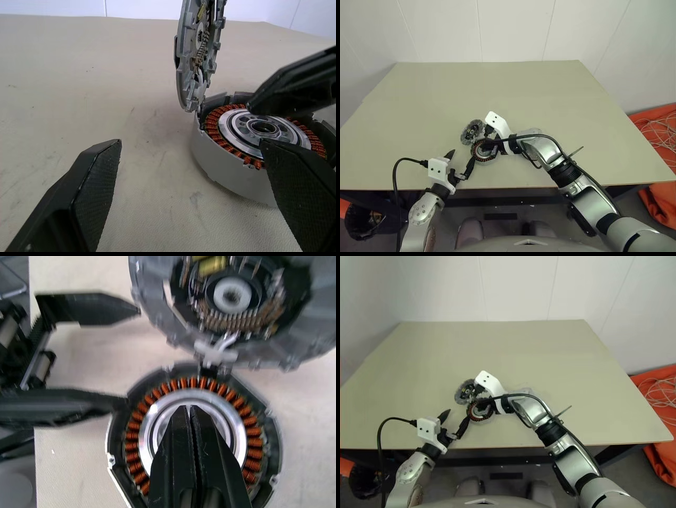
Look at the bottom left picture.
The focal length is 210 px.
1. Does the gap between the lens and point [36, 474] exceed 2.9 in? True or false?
true
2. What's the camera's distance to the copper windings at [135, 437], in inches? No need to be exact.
5
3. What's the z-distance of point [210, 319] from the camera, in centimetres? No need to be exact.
10
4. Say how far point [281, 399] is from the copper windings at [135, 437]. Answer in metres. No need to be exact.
0.10
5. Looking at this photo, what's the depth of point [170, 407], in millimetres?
123
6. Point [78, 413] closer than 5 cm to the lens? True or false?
false
